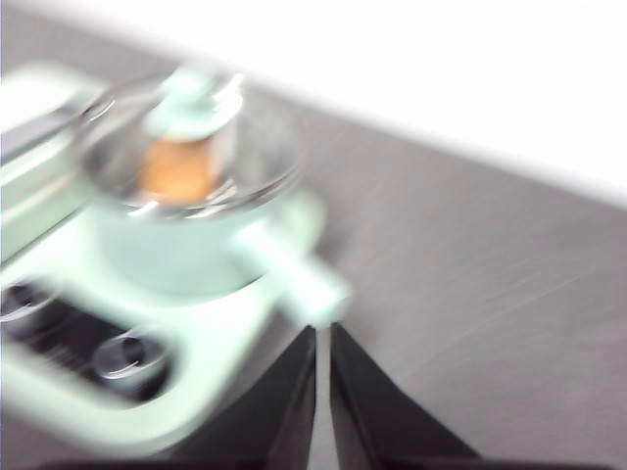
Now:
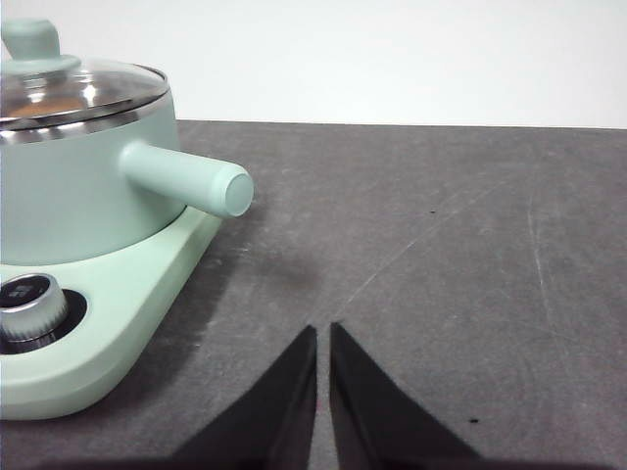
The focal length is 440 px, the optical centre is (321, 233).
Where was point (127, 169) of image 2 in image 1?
[241, 245]
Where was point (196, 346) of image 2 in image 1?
hidden
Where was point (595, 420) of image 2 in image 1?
out of view
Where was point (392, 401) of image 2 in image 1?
on the gripper
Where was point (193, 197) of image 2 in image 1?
[293, 302]
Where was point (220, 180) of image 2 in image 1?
[321, 302]
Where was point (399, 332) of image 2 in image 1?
hidden
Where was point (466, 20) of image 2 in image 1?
[607, 77]
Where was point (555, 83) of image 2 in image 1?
out of view
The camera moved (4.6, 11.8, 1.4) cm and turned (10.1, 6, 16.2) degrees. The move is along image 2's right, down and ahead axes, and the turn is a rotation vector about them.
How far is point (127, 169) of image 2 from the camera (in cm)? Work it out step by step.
Same point in image 1: (241, 245)
Lens distortion: small
Without the rotation = (241, 245) rotated by (-10.1, -6, -16.2) degrees = (208, 354)
Disparity in y = 354 − 169 = 185 px
Pixels from centre = 354 − 233 = 121 px
Depth = (focal length × move down − pixels from centre × move ahead) ÷ disparity = (440 × 11.8 − 121 × 1.4) ÷ 185 = (5192 − 169.4) ÷ 185 = 5022.6 ÷ 185 = 27.1 cm
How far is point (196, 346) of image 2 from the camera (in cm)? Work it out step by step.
Same point in image 1: hidden, so can't triangulate
Depth by eye ≈ 30.0 cm
